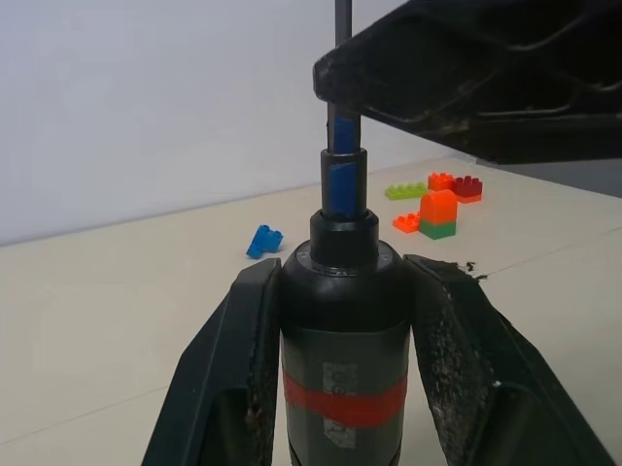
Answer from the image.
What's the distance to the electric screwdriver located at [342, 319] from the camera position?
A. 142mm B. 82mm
B
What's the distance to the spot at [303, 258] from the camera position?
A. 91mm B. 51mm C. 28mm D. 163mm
A
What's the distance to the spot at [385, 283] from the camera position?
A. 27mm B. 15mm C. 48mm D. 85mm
D
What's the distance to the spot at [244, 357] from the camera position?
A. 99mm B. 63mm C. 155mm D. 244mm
B
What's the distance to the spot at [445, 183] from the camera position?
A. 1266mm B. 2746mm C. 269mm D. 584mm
D
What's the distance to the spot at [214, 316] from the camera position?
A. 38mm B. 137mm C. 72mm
C
